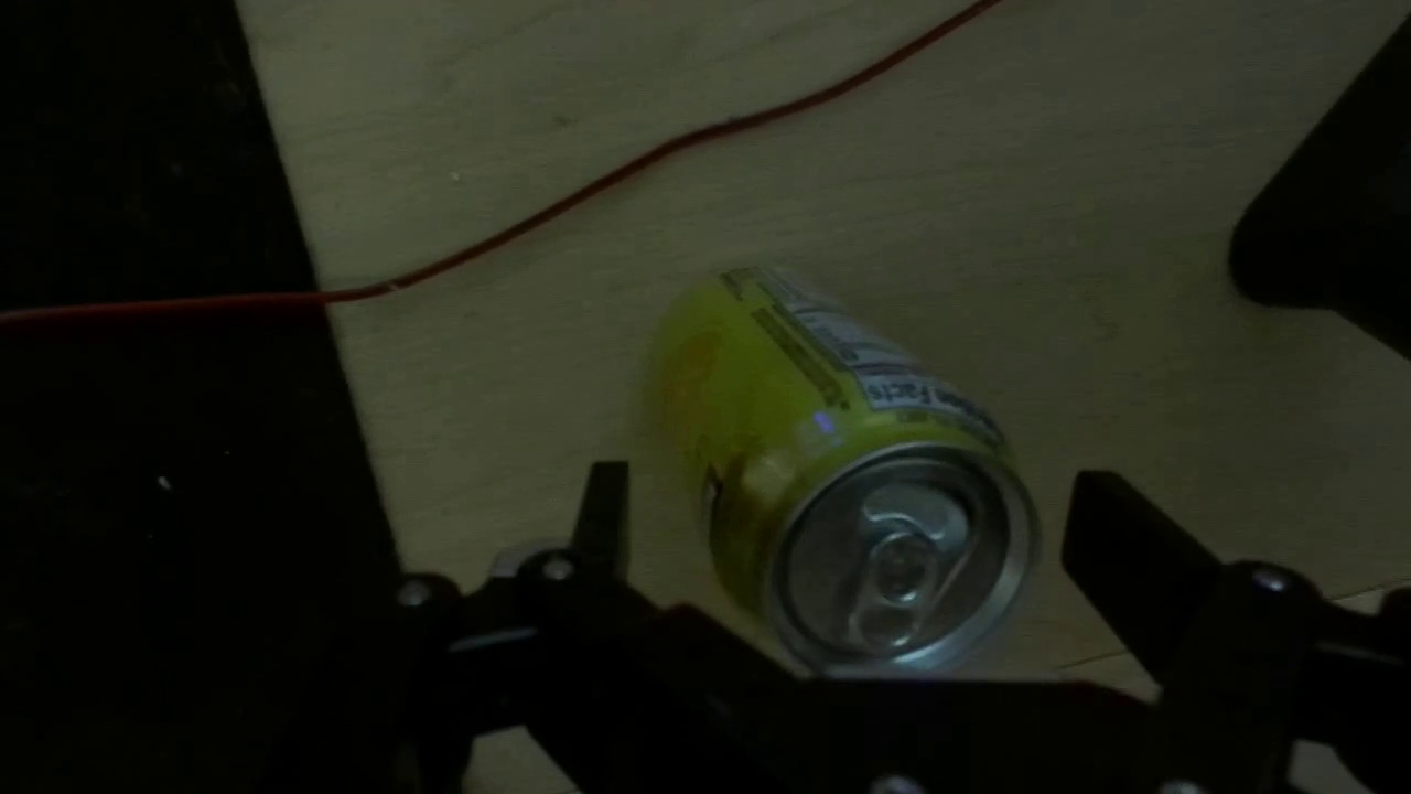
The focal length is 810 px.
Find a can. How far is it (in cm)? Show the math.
Location: (761, 409)
Edges: (722, 587), (924, 368)
Size in the image = √((924 − 722)² + (587 − 368)²) = 298 px
Physical size ≈ 5.9 cm
Depth = focal length × physical size ÷ size in the image = 810 × 5.9 ÷ 298 = 16.0 cm
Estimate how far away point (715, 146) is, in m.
0.24
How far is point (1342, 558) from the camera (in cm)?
33.5
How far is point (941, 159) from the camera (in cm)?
24.8
